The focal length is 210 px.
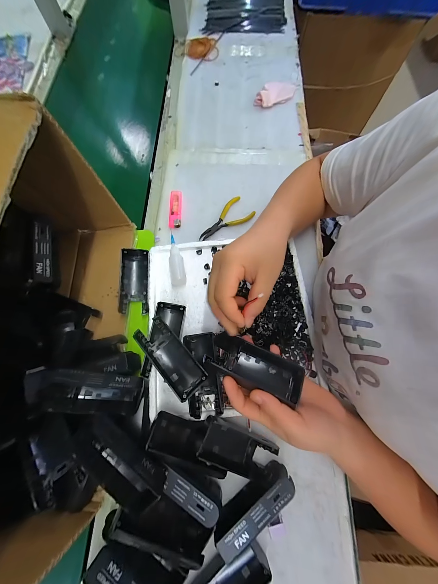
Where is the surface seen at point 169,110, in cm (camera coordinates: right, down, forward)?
(-11.7, -43.0, 49.2)

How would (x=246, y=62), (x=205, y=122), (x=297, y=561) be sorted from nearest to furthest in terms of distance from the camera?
(x=297, y=561)
(x=205, y=122)
(x=246, y=62)

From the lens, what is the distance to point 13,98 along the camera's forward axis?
0.190m

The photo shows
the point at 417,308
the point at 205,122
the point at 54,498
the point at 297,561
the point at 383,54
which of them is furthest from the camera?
the point at 383,54

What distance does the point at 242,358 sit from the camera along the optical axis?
258mm

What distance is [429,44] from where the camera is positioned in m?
1.509

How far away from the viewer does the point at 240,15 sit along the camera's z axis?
0.566 metres

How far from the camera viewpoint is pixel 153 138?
150.2cm

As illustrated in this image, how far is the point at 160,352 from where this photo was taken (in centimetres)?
28.4

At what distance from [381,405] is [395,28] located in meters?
1.304

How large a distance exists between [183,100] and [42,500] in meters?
0.723

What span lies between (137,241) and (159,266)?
72 millimetres

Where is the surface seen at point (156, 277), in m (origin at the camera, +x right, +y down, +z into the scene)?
(-0.105, -0.024, 0.350)

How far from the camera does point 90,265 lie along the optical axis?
1.238 feet

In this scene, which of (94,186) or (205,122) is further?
(205,122)

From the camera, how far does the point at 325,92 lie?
3.147 ft

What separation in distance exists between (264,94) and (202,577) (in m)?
0.829

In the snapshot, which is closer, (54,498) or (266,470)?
(54,498)

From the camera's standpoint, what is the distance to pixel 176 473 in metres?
0.250

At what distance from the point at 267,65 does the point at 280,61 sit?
37mm

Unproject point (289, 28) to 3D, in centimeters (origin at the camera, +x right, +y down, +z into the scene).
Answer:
(19.2, -72.0, 56.7)

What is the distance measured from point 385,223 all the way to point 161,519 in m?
0.421

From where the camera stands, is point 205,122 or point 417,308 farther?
point 205,122
